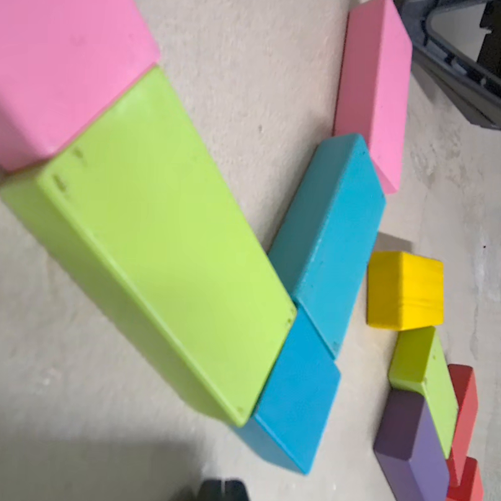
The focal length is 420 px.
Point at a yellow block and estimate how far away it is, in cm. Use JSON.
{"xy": [405, 278], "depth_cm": 16.0}
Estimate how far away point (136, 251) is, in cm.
6.3
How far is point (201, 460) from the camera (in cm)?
8.7
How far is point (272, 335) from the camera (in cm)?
8.3
